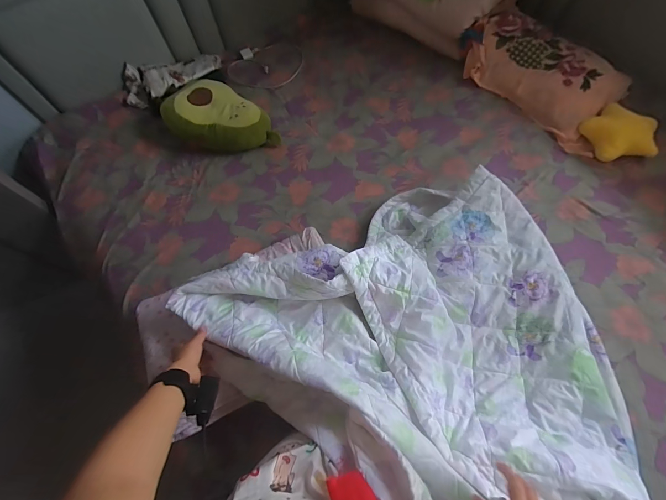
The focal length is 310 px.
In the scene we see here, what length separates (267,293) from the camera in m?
0.672

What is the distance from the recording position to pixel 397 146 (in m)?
1.037

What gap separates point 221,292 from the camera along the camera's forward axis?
666mm

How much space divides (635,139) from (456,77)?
0.579m

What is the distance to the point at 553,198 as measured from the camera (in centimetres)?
93.4

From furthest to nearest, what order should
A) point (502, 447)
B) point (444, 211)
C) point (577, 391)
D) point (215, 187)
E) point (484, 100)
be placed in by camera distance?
point (484, 100) → point (215, 187) → point (444, 211) → point (577, 391) → point (502, 447)

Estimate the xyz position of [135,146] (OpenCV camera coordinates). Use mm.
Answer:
(-659, -344, 1039)

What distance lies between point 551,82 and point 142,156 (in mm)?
1374

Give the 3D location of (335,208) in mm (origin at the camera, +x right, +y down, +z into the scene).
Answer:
(7, -125, 935)

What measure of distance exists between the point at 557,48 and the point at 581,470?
48.79 inches

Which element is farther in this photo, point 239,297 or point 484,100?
point 484,100

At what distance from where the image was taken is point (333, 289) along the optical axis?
25.56 inches

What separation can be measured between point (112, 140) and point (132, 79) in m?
0.236

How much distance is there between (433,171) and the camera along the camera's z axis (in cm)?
97.8

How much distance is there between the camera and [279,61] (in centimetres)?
122.2

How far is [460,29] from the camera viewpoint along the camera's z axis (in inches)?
43.45

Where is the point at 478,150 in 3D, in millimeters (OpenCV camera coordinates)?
(468, -321, 1001)

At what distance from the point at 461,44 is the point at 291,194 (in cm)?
84.5

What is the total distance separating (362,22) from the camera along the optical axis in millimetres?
1245

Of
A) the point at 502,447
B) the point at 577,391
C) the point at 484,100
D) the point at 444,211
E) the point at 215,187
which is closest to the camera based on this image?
the point at 502,447

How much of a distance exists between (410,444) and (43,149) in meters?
1.346

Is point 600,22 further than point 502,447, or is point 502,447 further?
point 600,22
